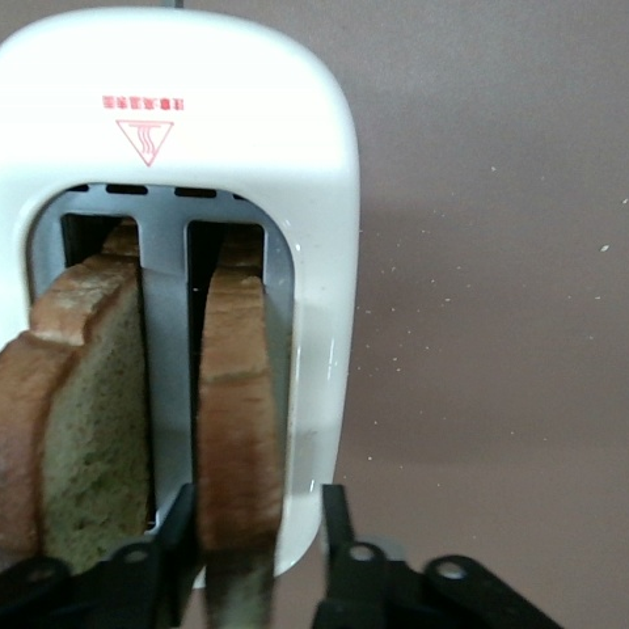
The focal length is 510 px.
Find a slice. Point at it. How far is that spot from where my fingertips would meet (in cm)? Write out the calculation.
Where the fingertips would meet: at (263, 511), depth ~ 16.4 cm
Slice: at (240, 468), depth ~ 12.2 cm
Ahead = object depth - fingertip depth = 12.2 - 16.4 = -4.2 cm
Right of the fingertips ~ -0.3 cm
Down from the fingertips ~ -2.7 cm
Total distance = sqrt(ahead**2 + right**2 + down**2) = sqrt((-4.2)**2 + (-0.3)**2 + (-2.7)**2) = 5.0 cm
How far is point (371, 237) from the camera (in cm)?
32.3
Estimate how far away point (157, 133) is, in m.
0.148
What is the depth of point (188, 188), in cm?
16.1
